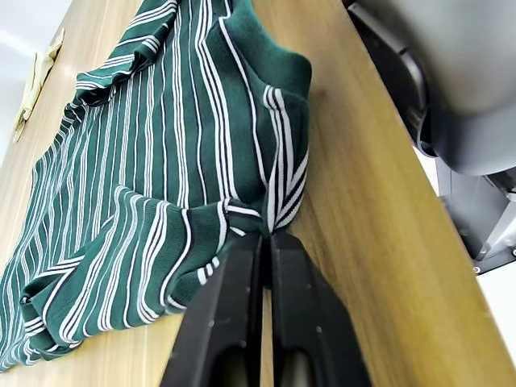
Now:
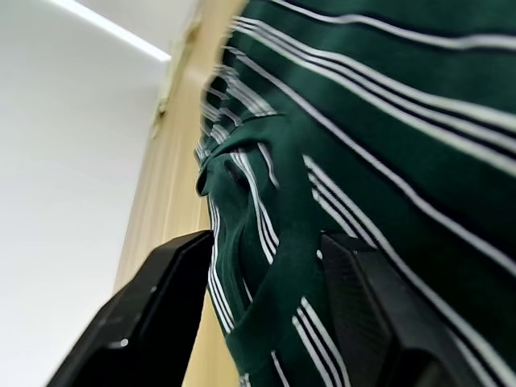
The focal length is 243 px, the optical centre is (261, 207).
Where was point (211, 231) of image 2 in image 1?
moved
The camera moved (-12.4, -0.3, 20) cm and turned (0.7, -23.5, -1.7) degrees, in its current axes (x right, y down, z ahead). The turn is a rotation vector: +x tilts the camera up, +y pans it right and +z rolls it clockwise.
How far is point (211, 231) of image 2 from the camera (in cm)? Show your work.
Same point in image 1: it moved, so can't triangulate
Depth ~ 9.7 cm
